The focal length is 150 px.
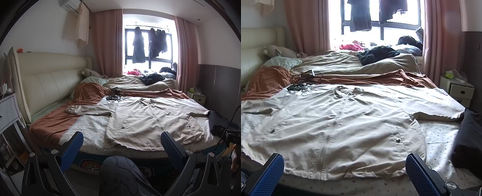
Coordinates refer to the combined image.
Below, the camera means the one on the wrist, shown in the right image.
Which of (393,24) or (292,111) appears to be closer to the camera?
(292,111)

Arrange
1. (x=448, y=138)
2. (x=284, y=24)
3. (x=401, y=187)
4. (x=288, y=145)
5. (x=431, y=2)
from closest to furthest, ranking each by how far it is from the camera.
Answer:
(x=401, y=187) → (x=288, y=145) → (x=448, y=138) → (x=431, y=2) → (x=284, y=24)

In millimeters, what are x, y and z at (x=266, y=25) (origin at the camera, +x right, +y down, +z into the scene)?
(-1249, -1045, 1509)

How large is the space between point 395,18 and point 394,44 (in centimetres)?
67.1

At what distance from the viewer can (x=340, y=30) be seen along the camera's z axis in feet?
8.408

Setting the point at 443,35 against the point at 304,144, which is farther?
the point at 443,35

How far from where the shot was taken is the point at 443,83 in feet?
5.258

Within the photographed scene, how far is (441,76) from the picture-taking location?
1673mm

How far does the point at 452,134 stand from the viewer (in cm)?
51.5

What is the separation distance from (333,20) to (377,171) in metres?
2.105

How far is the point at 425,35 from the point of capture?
163.7 centimetres

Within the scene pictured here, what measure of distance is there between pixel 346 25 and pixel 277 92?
6.984 ft

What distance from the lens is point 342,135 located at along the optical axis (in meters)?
0.473

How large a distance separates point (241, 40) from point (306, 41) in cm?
92.2

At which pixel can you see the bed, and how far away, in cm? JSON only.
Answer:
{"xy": [365, 189], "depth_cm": 30.5}

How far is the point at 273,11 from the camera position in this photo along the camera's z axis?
159.4 cm

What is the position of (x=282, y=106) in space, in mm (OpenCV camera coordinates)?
(-418, 40, 690)

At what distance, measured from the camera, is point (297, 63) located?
1.343 m
